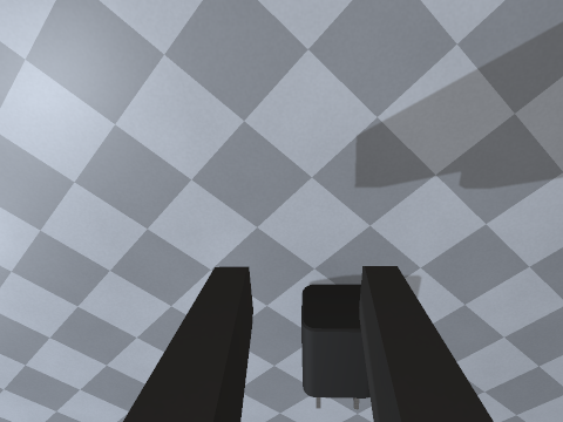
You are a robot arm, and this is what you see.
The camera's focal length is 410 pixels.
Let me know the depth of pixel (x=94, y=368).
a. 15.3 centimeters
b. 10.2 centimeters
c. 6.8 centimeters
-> a. 15.3 centimeters
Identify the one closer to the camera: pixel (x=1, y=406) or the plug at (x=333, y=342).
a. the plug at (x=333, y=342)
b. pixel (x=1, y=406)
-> a. the plug at (x=333, y=342)
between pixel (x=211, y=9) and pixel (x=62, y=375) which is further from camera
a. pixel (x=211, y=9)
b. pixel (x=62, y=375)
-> b. pixel (x=62, y=375)
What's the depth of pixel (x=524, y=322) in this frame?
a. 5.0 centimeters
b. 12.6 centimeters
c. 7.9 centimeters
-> b. 12.6 centimeters
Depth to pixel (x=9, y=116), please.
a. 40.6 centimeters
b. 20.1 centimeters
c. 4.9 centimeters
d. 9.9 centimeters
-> d. 9.9 centimeters
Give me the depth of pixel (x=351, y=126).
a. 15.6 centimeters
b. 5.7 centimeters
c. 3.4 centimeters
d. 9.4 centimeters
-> d. 9.4 centimeters
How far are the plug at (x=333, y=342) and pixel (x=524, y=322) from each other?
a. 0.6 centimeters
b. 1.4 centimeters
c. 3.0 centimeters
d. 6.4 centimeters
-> d. 6.4 centimeters
